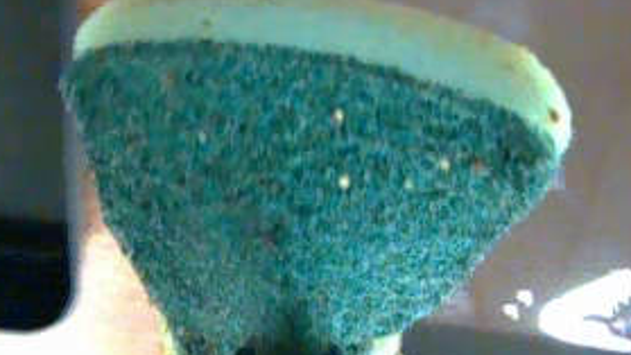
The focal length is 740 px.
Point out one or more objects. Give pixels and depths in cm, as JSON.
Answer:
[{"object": "green scouring sponge", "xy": [306, 215], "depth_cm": 8.7}]

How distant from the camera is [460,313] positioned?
336 mm

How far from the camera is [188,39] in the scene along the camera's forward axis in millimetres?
83

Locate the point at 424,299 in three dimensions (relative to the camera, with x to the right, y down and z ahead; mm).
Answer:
(14, 15, 95)

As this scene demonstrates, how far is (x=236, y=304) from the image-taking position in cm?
9.1

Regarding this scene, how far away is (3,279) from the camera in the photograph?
31.4 centimetres

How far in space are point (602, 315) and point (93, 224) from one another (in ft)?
0.748

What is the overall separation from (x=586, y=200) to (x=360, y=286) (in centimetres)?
24.2

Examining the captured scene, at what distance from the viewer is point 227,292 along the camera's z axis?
0.298 ft

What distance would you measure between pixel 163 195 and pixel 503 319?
276 mm

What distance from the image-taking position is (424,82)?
0.084 meters

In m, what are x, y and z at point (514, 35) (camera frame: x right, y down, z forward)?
(0.074, -0.054, 0.274)

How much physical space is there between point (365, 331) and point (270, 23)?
0.130 ft

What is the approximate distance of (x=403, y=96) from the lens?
84 mm

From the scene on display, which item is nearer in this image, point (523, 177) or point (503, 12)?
point (523, 177)

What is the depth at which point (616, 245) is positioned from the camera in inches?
12.56

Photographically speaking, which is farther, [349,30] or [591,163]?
[591,163]

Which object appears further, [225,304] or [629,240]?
[629,240]
